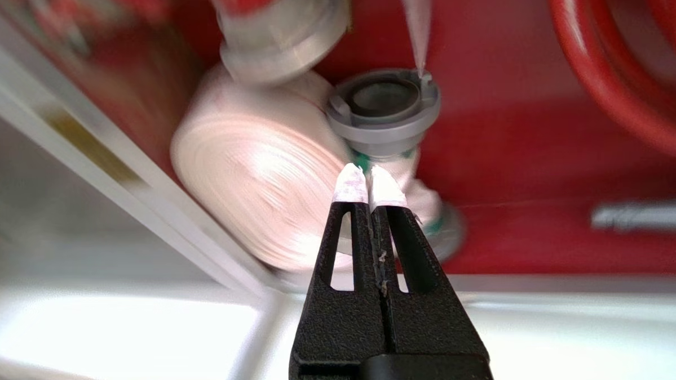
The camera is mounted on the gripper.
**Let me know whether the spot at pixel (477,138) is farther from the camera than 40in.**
no

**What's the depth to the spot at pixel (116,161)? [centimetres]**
31.9cm

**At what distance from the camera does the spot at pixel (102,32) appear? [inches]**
11.5in

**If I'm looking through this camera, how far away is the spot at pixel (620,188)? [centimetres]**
45.0cm

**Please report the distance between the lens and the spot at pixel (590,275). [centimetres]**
43.6cm

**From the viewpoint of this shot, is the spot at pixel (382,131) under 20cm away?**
no

